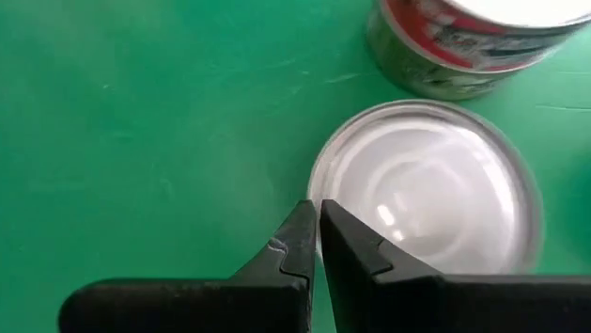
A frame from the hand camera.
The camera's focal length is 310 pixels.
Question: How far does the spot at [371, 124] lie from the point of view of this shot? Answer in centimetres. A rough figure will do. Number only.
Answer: 13

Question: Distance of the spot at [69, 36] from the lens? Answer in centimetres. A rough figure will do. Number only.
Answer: 17

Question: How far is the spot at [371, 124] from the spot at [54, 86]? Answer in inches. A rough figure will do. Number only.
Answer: 7

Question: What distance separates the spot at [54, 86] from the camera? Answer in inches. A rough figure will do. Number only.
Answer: 7

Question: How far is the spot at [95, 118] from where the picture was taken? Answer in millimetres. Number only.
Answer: 162

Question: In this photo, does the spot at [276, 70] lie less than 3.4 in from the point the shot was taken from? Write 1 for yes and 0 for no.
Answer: 0

